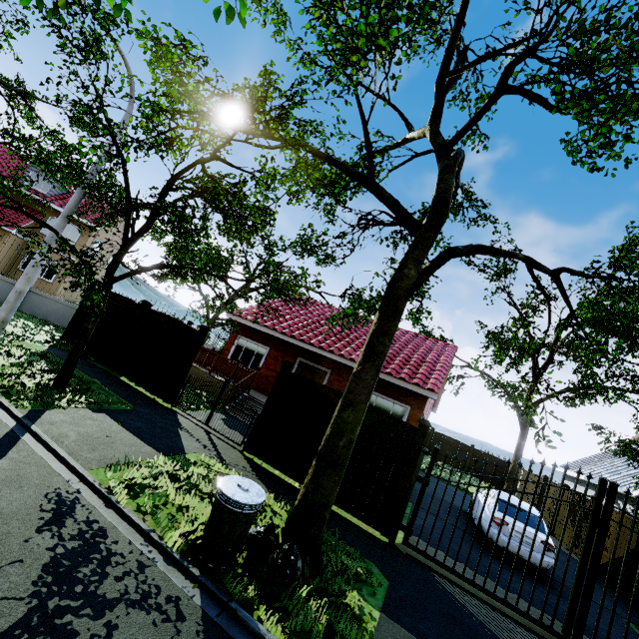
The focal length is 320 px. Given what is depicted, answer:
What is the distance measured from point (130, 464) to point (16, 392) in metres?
3.14

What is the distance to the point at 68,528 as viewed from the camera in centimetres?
369

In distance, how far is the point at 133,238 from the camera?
7.95m

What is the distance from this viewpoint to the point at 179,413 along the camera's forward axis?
9484mm

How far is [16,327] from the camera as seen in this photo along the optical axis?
1146 cm

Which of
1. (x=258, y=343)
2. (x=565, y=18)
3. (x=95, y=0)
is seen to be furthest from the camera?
(x=258, y=343)

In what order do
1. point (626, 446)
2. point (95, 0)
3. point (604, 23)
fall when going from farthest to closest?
point (626, 446) → point (604, 23) → point (95, 0)

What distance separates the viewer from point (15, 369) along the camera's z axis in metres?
7.64

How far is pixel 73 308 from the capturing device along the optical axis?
15641 mm

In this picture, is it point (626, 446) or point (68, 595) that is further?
point (626, 446)

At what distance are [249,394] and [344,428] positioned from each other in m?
8.47

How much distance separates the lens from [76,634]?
2.64m

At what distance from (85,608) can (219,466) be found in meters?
3.99

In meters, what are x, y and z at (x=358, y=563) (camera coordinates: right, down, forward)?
(0.65, 4.04, 5.28)

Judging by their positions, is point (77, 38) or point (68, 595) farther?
point (77, 38)

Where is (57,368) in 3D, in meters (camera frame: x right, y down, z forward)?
(-7.28, 1.37, 8.88)

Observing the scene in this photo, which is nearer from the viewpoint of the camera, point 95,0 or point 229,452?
point 95,0

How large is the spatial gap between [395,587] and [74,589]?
4.55 m

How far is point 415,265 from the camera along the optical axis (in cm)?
597

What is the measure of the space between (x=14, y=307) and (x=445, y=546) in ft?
40.5

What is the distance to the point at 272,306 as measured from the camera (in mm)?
18094

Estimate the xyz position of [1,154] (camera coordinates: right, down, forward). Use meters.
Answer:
(-24.63, -12.80, 24.75)

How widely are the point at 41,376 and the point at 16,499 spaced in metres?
5.24
